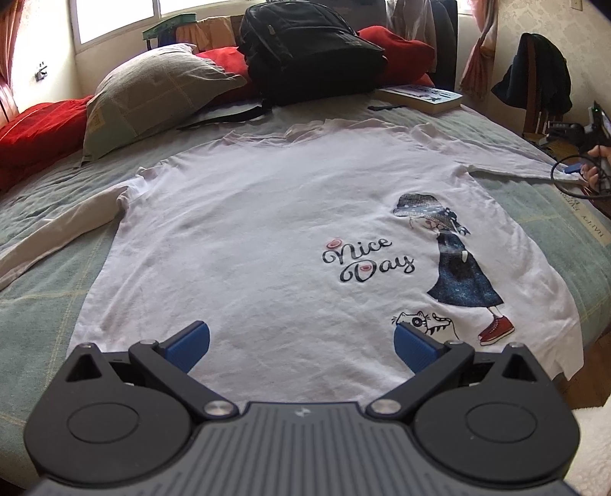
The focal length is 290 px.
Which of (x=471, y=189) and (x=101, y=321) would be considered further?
(x=471, y=189)

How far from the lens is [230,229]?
0.898 ft

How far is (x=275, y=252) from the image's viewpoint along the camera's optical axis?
9.73 inches

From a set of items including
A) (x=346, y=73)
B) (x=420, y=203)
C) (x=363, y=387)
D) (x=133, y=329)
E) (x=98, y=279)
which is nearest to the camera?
(x=363, y=387)

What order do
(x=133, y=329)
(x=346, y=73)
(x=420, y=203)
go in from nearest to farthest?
(x=133, y=329) → (x=420, y=203) → (x=346, y=73)

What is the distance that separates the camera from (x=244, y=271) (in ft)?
0.76

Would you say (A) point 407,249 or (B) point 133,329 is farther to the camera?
(A) point 407,249

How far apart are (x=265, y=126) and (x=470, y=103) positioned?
198.0cm

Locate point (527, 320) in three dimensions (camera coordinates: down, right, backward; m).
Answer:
(0.054, 0.193, -0.184)

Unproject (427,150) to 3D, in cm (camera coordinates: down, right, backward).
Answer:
(-16.7, 19.4, -39.0)

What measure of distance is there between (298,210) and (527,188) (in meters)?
0.37

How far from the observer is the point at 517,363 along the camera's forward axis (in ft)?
0.23

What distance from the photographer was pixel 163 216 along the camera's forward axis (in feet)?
0.98

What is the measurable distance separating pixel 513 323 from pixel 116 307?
0.34 metres

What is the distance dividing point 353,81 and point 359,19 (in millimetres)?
1387

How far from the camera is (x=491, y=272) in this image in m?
0.22

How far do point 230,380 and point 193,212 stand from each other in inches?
7.79

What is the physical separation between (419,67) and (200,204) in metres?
0.96

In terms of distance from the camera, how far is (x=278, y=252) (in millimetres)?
247

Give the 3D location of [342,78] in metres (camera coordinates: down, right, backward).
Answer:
(-0.444, 0.098, -0.598)

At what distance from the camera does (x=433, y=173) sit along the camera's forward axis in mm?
340

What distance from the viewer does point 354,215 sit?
0.922 feet
